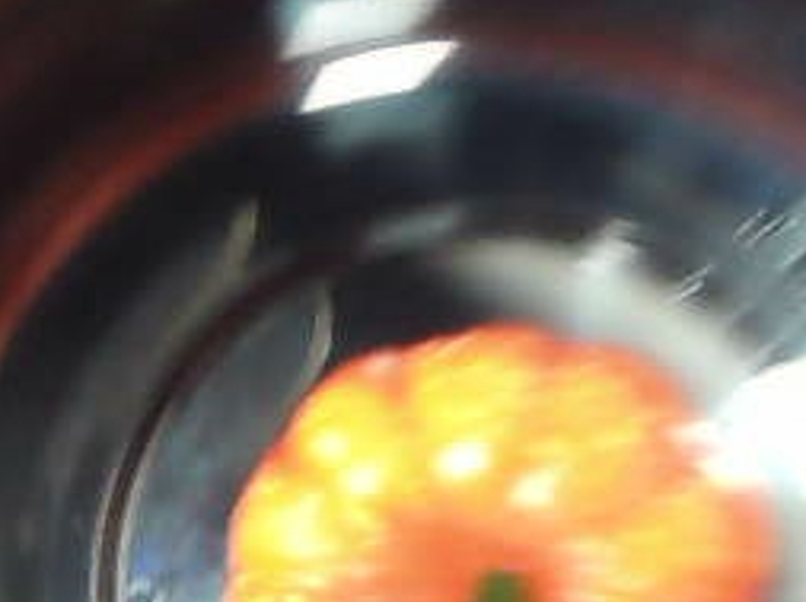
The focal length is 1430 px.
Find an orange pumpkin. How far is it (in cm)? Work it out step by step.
Location: (498, 597)
Edge pixels: (227, 595), (759, 595)
Size in the image = 759 - 227 = 532 px
Physical size ≈ 7.1 cm
Depth = focal length · physical size / size in the image = 1430 · 7.1 / 532 = 19.1 cm
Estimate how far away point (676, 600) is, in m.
0.187
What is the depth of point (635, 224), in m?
0.252
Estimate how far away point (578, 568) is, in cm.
18.7
